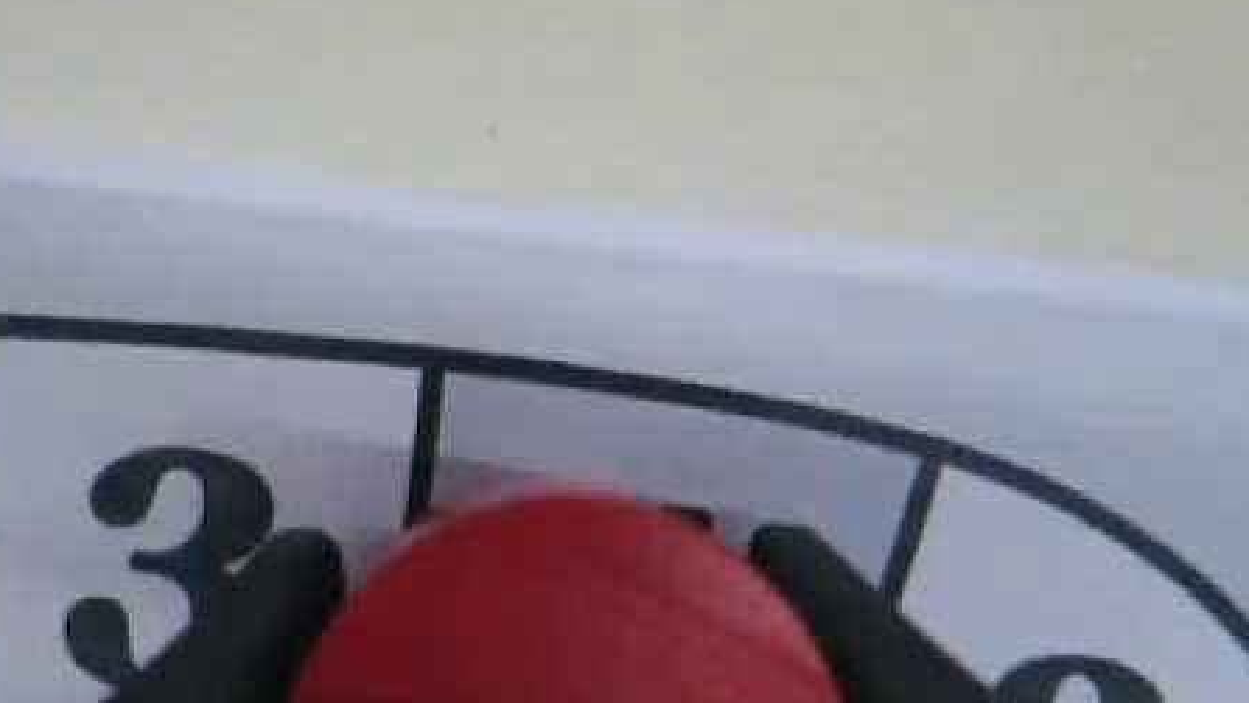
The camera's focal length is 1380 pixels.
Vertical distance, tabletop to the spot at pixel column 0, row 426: 0.0 inches
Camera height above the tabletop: 5.3 inches
